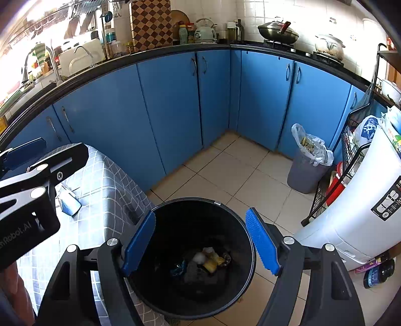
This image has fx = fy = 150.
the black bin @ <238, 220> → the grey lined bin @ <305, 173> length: 772 mm
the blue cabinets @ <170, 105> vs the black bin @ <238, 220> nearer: the black bin
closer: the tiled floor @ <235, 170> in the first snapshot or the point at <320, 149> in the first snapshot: the point at <320, 149> in the first snapshot
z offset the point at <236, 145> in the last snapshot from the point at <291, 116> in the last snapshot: 392 mm
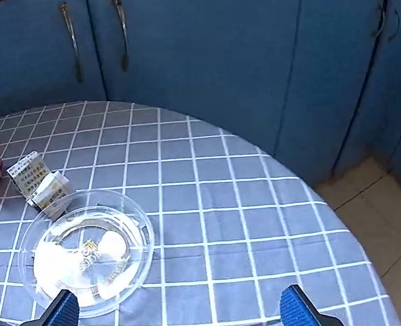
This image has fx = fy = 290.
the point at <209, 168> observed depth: 224 mm
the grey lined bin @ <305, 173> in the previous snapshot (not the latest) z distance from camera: 771 mm
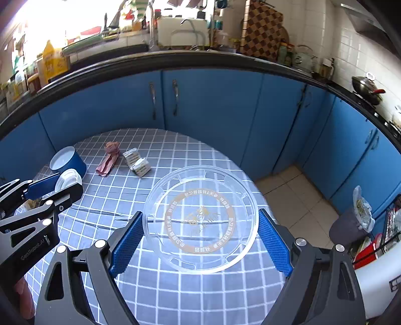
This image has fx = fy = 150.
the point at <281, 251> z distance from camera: 67 mm
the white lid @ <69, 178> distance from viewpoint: 134 mm
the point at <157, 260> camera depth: 170 mm
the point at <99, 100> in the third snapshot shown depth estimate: 311 mm
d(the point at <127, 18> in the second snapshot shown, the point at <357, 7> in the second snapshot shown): 543 mm
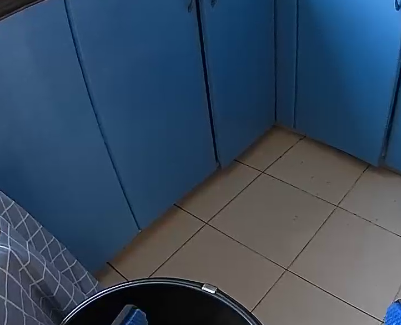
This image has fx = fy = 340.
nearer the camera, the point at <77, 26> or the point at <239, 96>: the point at <77, 26>
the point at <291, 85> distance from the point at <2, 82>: 985 mm
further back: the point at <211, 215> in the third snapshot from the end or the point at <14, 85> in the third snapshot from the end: the point at <14, 85> in the third snapshot from the end
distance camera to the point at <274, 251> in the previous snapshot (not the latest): 77 mm
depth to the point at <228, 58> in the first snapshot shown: 865 mm
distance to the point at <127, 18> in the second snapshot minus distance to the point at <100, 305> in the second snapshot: 196 mm
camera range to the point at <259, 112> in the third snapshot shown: 595 mm
